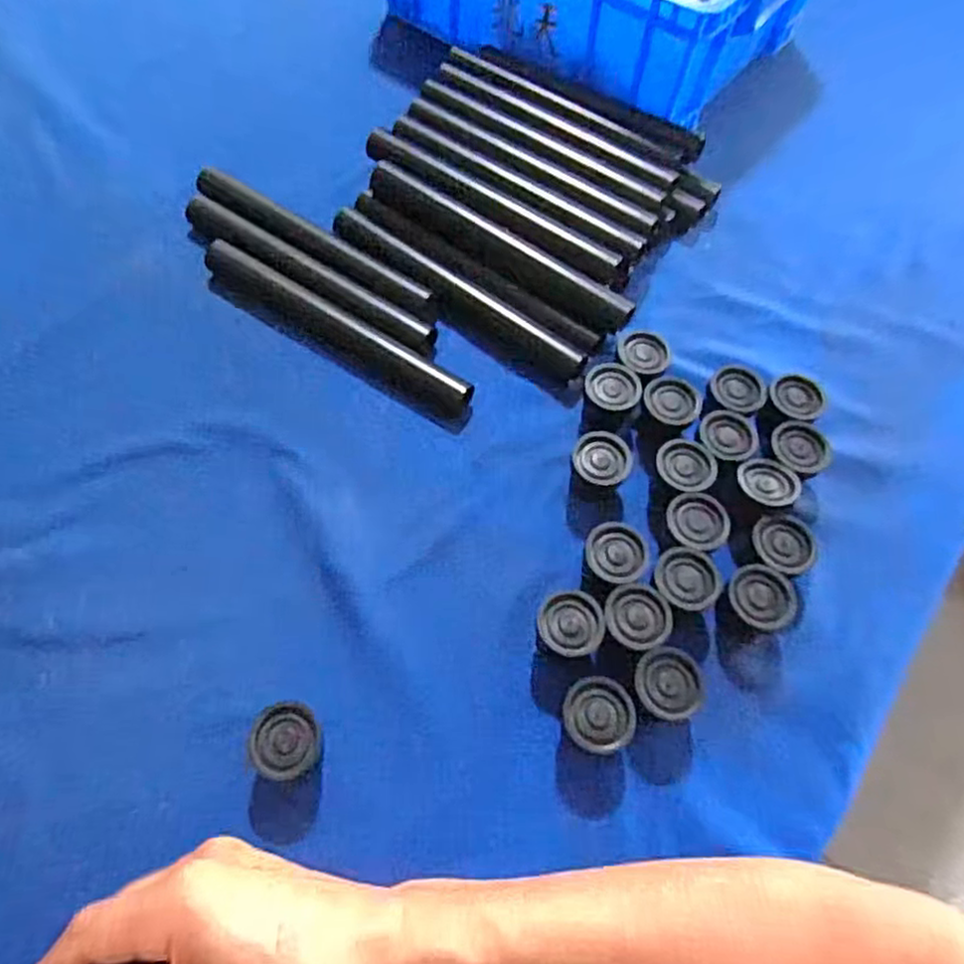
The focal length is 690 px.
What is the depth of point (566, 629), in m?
0.364
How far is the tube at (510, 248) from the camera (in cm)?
50.8
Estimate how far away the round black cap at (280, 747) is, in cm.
35.3
